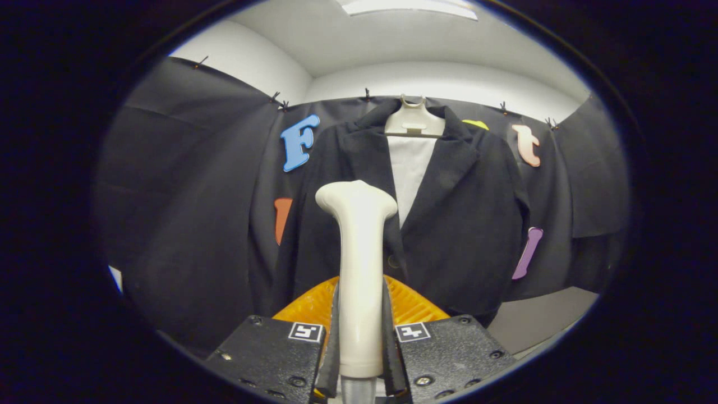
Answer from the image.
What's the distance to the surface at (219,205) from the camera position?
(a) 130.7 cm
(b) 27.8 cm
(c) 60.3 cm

c

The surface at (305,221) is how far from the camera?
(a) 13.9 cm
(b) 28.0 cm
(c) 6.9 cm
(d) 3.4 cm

b

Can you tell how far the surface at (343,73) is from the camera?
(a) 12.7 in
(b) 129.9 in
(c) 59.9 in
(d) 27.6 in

c

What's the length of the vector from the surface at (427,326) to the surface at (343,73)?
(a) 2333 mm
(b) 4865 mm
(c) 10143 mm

a

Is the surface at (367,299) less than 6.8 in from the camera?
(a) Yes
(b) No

a

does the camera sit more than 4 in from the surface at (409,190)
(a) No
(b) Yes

b

